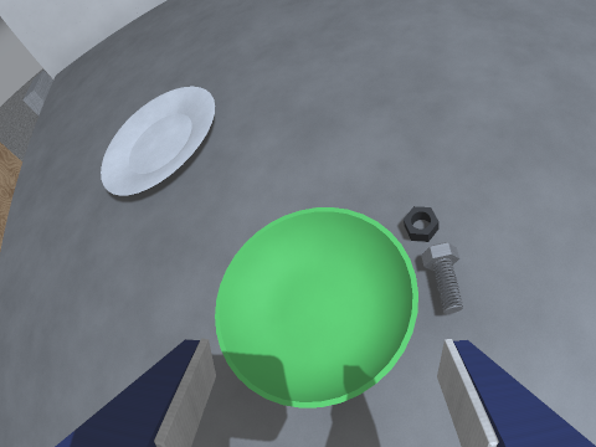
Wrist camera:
In this photo, of the plate at (157, 140) and the nut at (417, 216), the one closer to the camera is the nut.
Taking depth into account, the plate at (157, 140) and the bolt at (445, 275) are 0.31 m apart.
The estimated depth of the bowl at (317, 307) from the camera is 0.22 m.
The distance separating the nut at (417, 216) and the bowl at (317, 307) is roughly 0.08 m.
